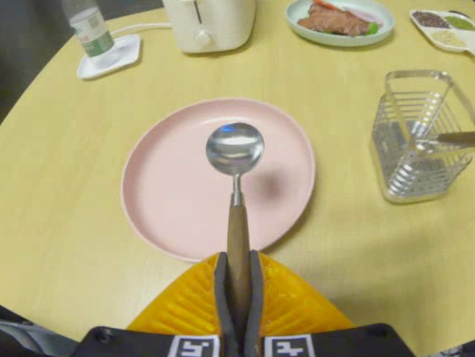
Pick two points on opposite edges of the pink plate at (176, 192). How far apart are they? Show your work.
Actual size ≈ 20.6 cm
Edge pixels: (121, 194), (314, 160)
Apparent size = √((314 - 121)² + (194 - 160)²) = 196 px
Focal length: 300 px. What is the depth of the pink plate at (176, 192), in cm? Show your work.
Depth = focal length · actual size / apparent size = 300 · 20.6 / 196 = 31.5 cm
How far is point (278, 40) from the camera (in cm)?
50.5
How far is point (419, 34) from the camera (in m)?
0.459
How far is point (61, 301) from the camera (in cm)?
22.7
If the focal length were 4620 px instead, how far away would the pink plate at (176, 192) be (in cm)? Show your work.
Depth = focal length · actual size / apparent size = 4620 · 20.6 / 196 = 485.6 cm
